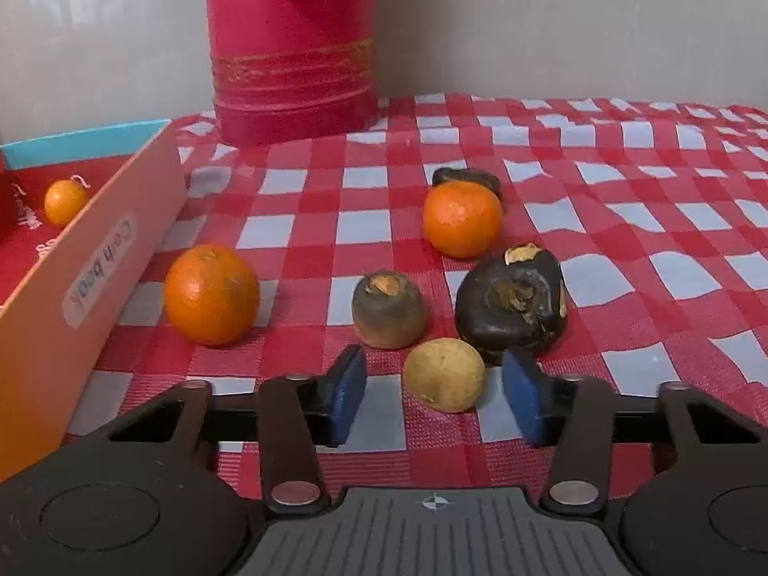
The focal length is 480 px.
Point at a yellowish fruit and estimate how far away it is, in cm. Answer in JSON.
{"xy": [443, 373], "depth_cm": 15.1}
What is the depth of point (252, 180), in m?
0.312
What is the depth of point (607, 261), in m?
0.232
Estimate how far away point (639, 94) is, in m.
0.527
